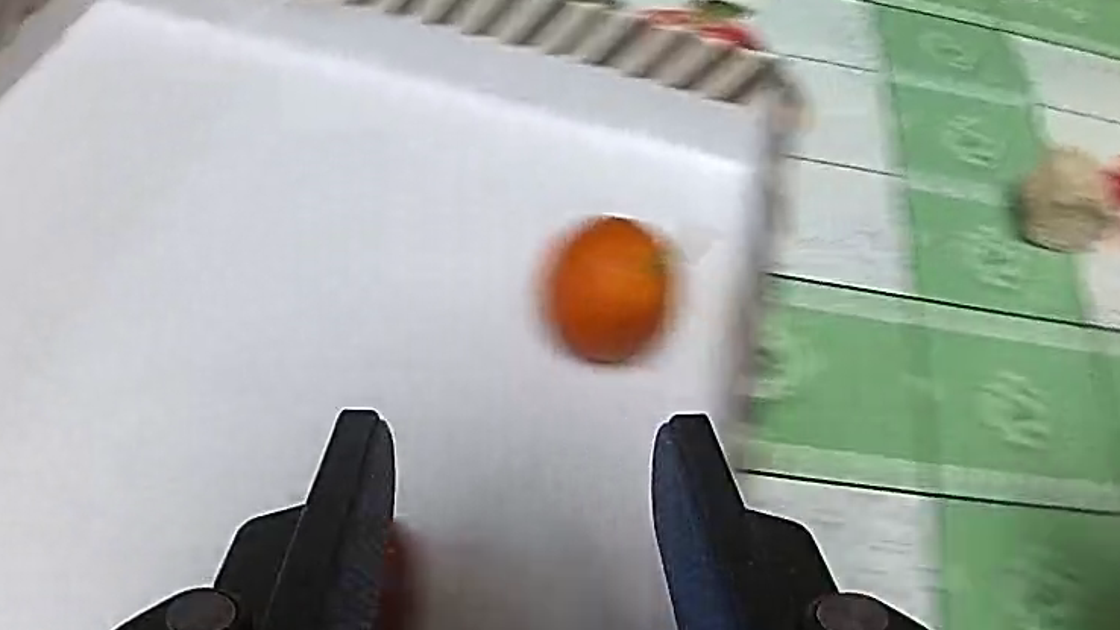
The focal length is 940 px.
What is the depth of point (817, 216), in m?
0.254
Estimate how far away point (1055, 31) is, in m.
0.326
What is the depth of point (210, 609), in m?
0.077
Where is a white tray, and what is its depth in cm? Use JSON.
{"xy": [188, 198], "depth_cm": 23.6}
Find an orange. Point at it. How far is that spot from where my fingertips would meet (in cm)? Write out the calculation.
Where the fingertips would meet: pixel (516, 465), depth ~ 13.1 cm
Orange: pixel (609, 280), depth ~ 20.1 cm
Forward = object depth - fingertip depth = 20.1 - 13.1 = 7.0 cm
Right of the fingertips ~ 2.0 cm
Down from the fingertips ~ -2.2 cm
Total distance = sqrt(forward**2 + right**2 + down**2) = sqrt(7.0**2 + 2.0**2 + (-2.2)**2) = 7.6 cm
